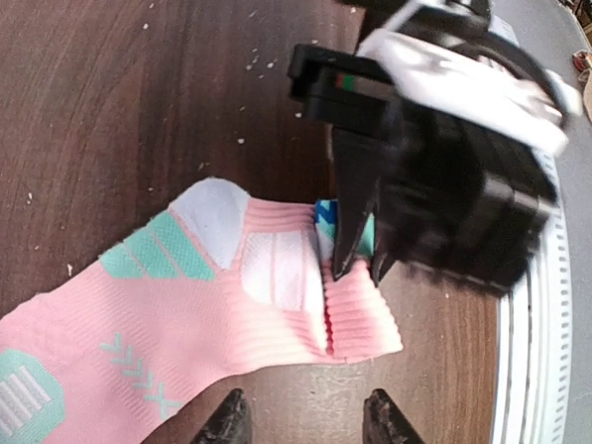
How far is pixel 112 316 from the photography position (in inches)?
5.65

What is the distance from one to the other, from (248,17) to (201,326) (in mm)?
205

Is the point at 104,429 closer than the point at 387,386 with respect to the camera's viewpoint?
Yes

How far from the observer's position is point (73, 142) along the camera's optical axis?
0.509 feet

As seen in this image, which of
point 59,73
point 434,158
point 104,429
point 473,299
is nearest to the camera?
point 434,158

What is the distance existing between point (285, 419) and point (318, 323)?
59mm

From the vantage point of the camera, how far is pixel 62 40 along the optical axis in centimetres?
16.3

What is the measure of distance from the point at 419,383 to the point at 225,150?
18.7cm

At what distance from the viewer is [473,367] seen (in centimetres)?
20.4

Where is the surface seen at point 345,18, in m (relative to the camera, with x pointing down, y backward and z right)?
(-0.166, -0.236, 0.039)

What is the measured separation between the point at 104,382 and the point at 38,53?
8.11 inches

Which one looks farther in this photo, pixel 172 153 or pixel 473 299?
pixel 473 299

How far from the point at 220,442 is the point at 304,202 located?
14.2 centimetres

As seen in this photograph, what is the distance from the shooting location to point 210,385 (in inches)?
5.97

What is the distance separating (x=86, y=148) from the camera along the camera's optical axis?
157mm

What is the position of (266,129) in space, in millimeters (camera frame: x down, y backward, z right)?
(-55, -192, -18)

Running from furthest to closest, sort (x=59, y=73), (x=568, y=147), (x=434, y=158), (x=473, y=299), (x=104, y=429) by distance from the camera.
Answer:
(x=568, y=147), (x=473, y=299), (x=59, y=73), (x=104, y=429), (x=434, y=158)

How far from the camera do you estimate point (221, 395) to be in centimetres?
15.2

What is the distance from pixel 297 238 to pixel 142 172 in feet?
0.296

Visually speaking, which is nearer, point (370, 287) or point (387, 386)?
point (370, 287)

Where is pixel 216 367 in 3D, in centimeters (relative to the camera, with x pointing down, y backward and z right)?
(7.2, -15.2, -4.0)

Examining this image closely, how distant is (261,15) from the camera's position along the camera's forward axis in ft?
0.694

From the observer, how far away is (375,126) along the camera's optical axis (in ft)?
0.390
